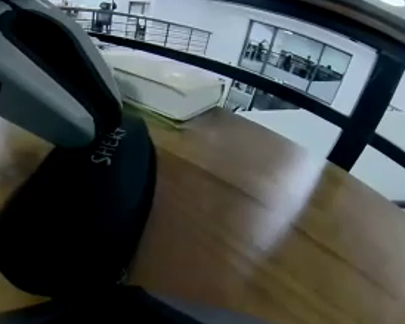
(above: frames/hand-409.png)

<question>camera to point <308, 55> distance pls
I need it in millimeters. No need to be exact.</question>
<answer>5256</answer>
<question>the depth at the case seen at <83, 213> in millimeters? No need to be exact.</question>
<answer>94</answer>
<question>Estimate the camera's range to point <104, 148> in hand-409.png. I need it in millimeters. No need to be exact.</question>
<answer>108</answer>
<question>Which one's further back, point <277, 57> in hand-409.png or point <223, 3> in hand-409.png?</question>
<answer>point <277, 57> in hand-409.png</answer>
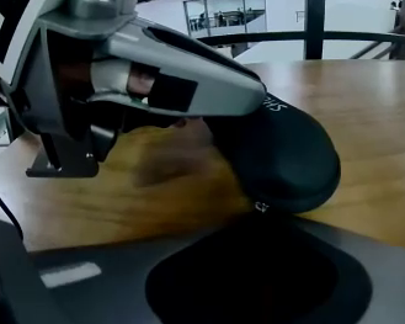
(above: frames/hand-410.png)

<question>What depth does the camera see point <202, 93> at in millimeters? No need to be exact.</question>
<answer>97</answer>
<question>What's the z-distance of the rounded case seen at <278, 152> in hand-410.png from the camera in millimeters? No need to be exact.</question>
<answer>100</answer>
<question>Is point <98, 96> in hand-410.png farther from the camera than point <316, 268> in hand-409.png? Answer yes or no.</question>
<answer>no</answer>
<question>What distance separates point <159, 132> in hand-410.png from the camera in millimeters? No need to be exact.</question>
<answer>244</answer>
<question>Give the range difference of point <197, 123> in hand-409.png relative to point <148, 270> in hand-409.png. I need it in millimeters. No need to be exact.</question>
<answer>211</answer>
